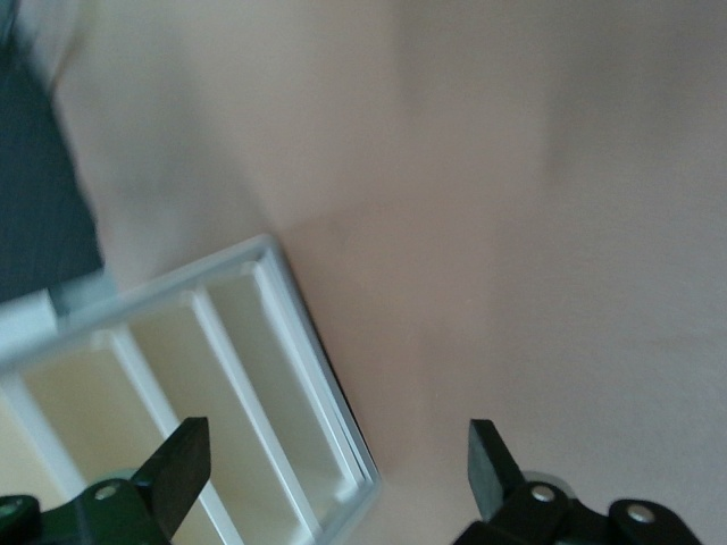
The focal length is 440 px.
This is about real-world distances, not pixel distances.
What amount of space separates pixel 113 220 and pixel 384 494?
52.5 cm

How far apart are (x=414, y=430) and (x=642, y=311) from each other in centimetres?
22.5

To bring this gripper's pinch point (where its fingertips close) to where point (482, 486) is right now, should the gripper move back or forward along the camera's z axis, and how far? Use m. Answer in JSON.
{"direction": "back", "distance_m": 0.031}

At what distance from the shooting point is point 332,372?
44.1 centimetres

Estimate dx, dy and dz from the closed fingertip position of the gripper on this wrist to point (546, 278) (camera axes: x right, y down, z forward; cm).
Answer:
(12.0, -6.1, 10.3)

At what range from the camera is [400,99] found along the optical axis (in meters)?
0.282

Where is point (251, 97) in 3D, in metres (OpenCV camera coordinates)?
(-0.096, -0.150, 0.365)

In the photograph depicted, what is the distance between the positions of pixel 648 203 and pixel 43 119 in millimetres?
748

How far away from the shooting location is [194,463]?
137 mm

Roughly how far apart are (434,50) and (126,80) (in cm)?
38.0

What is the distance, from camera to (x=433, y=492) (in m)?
0.413

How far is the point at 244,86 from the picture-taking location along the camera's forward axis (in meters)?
0.366

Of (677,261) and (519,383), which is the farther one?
(519,383)

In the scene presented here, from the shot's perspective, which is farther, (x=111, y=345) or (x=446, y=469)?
(x=446, y=469)

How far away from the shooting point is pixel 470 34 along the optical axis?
0.241 metres

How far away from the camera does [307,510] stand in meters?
0.414

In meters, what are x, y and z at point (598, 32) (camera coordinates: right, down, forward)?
(0.109, -0.116, 0.207)

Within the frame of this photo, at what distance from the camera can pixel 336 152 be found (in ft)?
1.087

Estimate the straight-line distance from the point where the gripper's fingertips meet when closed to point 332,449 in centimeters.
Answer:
30.6

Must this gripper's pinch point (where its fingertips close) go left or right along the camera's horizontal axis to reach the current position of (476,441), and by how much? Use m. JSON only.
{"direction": "right", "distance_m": 0.045}

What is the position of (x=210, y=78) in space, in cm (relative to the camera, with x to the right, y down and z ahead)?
(-13.9, -17.7, 38.9)

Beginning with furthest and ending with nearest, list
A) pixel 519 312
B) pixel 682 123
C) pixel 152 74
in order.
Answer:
1. pixel 152 74
2. pixel 519 312
3. pixel 682 123

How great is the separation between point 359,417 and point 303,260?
168 millimetres

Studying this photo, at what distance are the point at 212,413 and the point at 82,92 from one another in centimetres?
45.4

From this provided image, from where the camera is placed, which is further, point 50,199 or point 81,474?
point 50,199

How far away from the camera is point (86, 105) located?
1.818 ft

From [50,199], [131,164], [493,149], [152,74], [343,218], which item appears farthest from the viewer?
[50,199]
